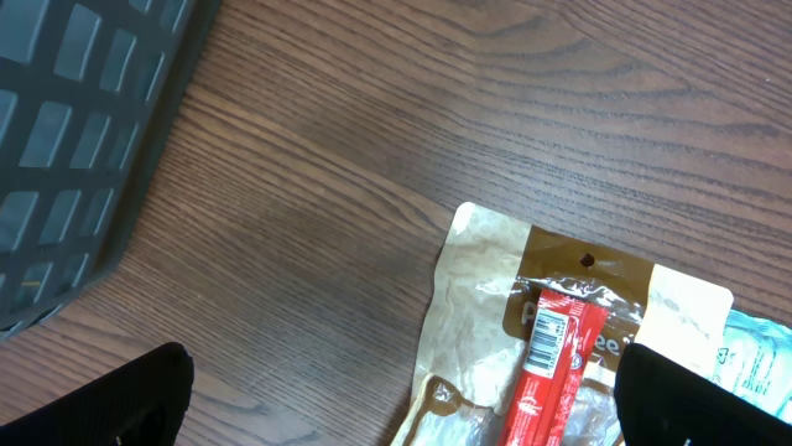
What's the distance between the gripper's fingertips and the teal packet seen at x=755, y=353?
23.2 cm
